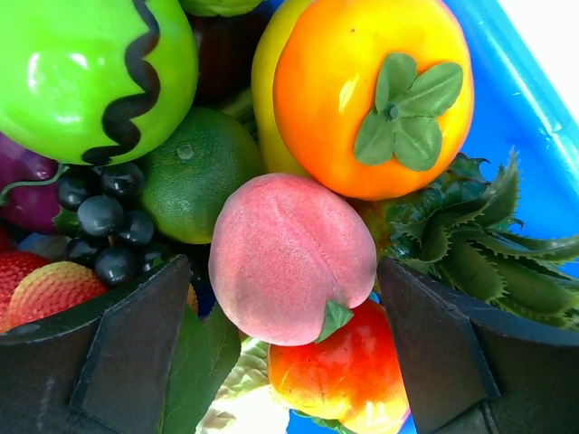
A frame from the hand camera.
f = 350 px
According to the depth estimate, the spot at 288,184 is 141 mm from the camera.
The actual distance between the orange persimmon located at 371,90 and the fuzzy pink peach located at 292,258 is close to 66 mm.
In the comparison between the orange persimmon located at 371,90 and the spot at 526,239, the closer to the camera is the orange persimmon located at 371,90.
